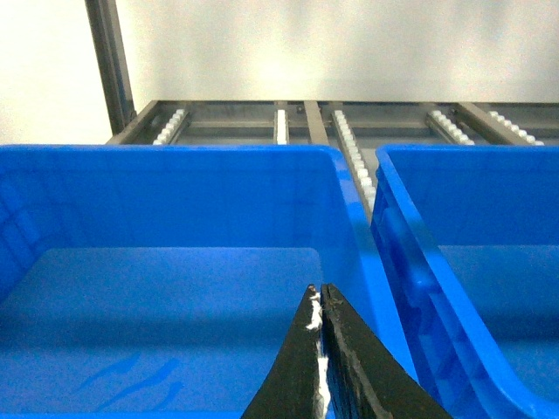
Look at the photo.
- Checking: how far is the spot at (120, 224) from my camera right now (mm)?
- 488mm
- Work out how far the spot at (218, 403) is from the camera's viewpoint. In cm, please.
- 34.7cm
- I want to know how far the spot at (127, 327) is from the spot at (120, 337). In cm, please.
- 1.3cm
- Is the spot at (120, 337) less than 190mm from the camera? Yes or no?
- no
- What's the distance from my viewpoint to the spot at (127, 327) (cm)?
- 41.7cm
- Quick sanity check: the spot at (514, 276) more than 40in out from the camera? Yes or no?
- no
